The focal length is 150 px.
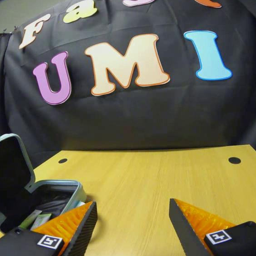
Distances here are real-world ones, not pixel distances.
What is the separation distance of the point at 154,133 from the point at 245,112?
19.27 inches

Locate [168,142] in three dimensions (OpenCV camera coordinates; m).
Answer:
(0.194, 0.079, 0.677)

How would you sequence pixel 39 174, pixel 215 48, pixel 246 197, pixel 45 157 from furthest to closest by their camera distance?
pixel 45 157 > pixel 39 174 > pixel 215 48 > pixel 246 197

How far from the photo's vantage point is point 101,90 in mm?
656

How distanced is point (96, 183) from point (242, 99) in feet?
2.595

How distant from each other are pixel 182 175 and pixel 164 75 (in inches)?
18.49

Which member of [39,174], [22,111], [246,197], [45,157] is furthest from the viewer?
[45,157]

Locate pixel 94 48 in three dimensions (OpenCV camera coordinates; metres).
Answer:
(-0.161, -0.448, 0.605)

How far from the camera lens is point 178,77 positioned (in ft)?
1.890

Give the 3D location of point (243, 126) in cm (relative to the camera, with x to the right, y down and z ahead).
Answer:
(58.7, -2.6, 56.8)

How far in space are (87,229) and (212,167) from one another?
54.4 centimetres

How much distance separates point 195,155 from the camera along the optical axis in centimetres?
60.0

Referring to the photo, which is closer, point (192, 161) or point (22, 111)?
point (192, 161)

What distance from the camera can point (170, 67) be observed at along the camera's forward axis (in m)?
0.573

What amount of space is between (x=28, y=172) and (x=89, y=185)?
0.241 metres

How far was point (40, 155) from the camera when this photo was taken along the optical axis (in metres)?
0.871

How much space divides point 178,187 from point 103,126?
0.472 metres

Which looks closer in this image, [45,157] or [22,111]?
[22,111]

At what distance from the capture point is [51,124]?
76.8 cm

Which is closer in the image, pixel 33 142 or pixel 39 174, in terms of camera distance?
pixel 39 174

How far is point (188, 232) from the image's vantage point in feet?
0.244

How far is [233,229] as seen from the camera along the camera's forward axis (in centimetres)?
5.4

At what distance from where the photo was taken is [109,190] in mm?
456
